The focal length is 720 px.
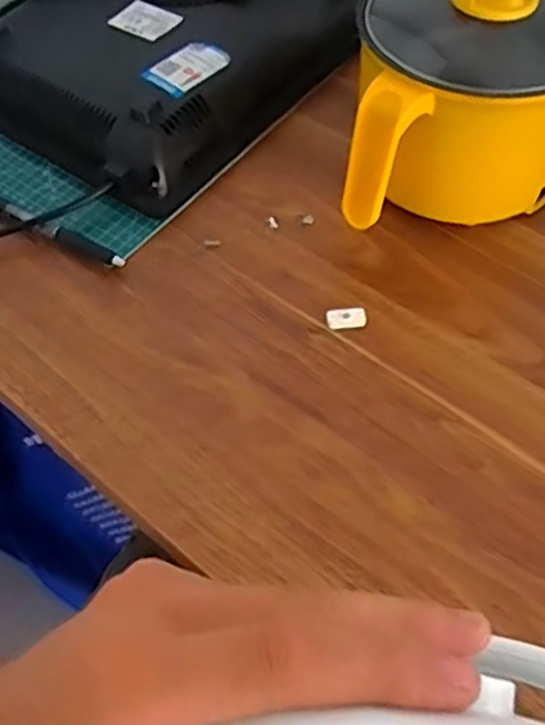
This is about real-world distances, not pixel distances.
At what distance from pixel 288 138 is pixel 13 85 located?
0.240 metres

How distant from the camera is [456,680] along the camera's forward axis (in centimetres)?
16.3

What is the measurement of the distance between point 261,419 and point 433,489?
112 mm

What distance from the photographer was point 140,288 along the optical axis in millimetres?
513

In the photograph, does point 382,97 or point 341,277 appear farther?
point 341,277

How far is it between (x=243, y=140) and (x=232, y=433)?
263 mm

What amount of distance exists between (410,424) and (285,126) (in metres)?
0.296

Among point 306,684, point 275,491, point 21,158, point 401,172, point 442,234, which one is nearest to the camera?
point 306,684

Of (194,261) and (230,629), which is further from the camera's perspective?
(194,261)

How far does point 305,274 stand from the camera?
51.8 centimetres

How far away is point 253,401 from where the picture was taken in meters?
0.464

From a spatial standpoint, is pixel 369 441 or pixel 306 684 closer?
pixel 306 684

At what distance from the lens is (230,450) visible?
0.446 metres

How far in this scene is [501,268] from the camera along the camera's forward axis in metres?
0.521

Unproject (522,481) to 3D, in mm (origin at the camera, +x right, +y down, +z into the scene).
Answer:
(145, 69, 427)

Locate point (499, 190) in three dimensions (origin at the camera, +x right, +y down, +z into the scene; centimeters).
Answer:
(16.0, -12.1, 51.4)

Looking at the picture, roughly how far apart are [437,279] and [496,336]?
0.060 metres

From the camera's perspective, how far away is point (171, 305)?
0.503 meters

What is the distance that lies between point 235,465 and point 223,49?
35.6 cm

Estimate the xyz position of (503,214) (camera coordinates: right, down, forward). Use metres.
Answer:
(0.168, -0.108, 0.530)

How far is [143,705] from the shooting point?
0.166 m

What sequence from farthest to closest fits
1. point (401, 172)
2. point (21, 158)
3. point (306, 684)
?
1. point (21, 158)
2. point (401, 172)
3. point (306, 684)

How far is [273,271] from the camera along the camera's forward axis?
1.708ft
